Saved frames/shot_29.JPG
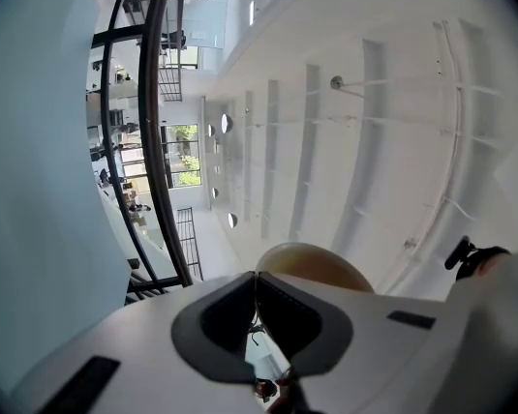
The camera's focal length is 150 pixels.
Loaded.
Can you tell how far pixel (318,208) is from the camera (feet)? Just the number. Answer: 11.5
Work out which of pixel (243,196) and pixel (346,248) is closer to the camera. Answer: pixel (346,248)
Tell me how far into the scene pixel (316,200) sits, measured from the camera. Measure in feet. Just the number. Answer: 11.5
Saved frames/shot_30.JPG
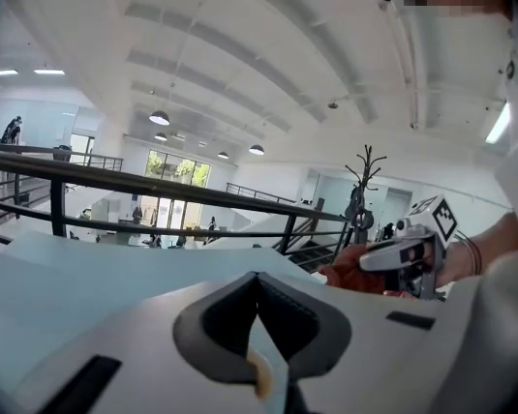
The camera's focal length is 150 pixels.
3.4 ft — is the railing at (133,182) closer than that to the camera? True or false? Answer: true
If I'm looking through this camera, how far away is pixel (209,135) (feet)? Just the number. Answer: 21.0
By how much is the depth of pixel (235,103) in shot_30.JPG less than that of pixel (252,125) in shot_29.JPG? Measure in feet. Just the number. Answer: 3.9
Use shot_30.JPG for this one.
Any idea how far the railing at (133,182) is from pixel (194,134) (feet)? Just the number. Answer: 23.0
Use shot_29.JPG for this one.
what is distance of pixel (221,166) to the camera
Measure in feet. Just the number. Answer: 23.6
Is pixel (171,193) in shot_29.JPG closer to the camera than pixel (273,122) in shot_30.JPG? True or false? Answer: false
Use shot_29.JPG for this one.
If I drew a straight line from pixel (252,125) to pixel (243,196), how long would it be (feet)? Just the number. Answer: 10.0
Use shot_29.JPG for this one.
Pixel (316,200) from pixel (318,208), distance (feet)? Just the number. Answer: 0.6
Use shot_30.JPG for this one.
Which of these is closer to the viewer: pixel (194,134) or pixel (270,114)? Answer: pixel (270,114)
